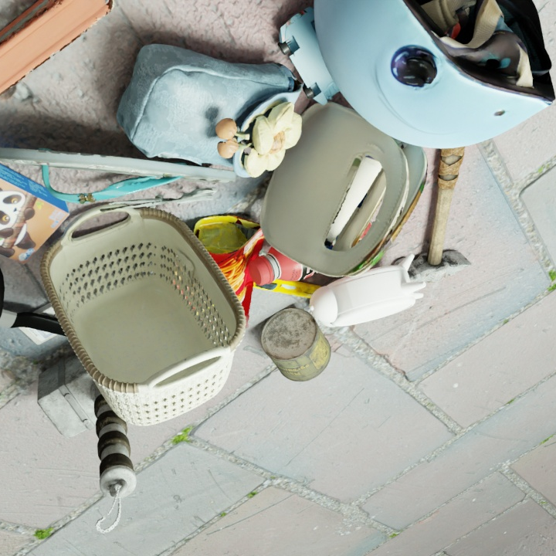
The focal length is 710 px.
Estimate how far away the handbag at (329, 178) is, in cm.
80.5
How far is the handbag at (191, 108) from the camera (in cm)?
72.9
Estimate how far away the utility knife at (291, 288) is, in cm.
103.3
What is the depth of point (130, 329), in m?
0.736
